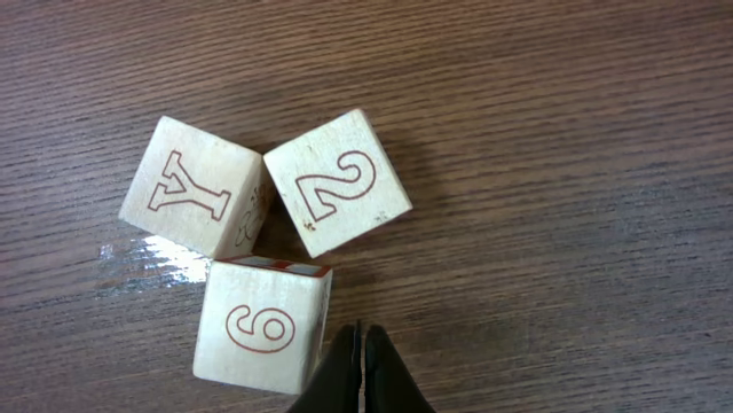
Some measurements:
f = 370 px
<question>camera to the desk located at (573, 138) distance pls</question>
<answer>12.5 cm</answer>
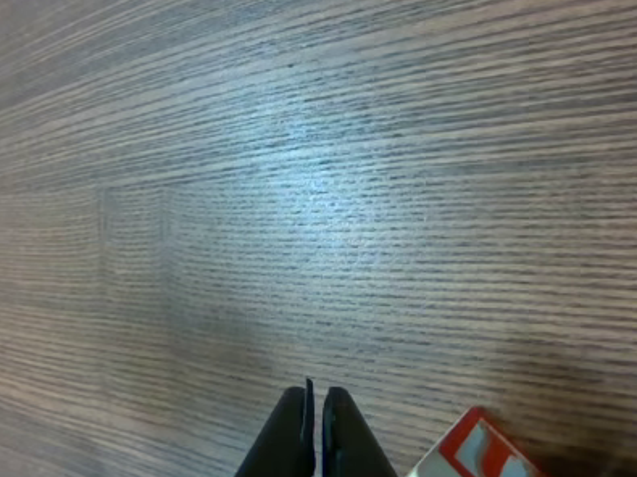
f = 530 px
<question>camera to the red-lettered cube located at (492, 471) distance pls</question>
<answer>10.9 cm</answer>
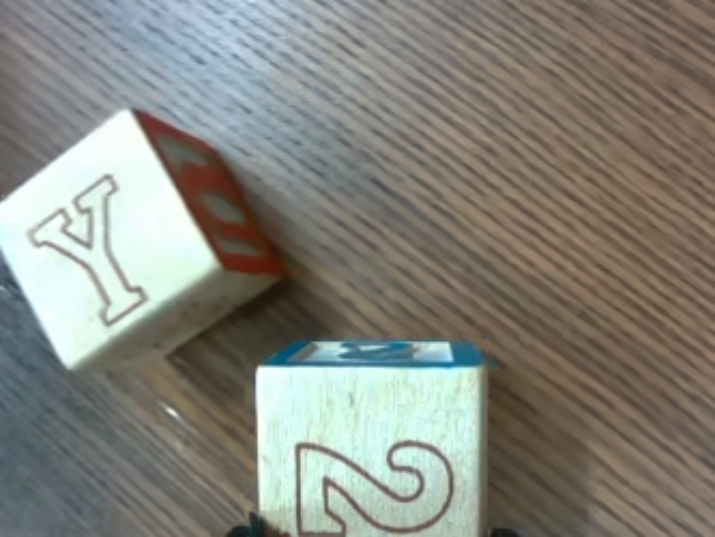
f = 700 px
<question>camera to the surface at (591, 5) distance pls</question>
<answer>11.9 cm</answer>
